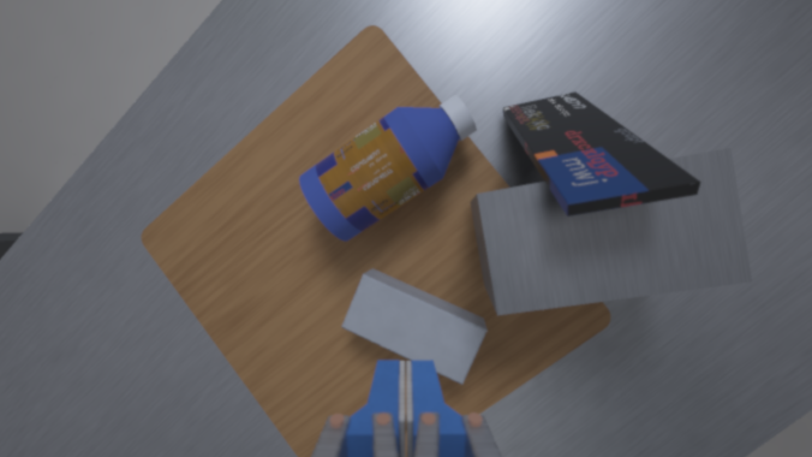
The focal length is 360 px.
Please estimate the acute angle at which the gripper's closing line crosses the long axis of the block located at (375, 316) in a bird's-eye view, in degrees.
23
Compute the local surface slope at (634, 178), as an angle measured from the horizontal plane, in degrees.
56
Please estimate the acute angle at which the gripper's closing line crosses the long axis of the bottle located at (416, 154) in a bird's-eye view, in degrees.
32
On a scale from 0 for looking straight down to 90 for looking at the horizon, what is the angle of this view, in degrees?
8
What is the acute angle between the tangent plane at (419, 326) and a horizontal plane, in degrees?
0
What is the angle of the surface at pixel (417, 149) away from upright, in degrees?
73
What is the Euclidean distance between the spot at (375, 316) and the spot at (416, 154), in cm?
12
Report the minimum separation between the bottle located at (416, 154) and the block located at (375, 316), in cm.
3
